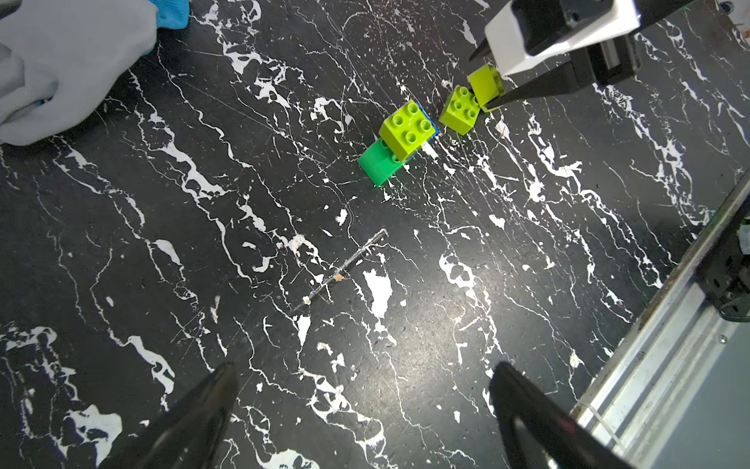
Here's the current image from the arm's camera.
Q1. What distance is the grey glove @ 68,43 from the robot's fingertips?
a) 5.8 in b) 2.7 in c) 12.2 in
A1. c

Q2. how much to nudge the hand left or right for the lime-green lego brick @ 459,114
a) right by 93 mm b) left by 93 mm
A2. a

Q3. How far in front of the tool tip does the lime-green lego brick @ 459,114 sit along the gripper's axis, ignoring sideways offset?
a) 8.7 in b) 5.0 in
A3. a

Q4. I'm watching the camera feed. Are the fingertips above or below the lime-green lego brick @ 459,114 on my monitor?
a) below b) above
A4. a

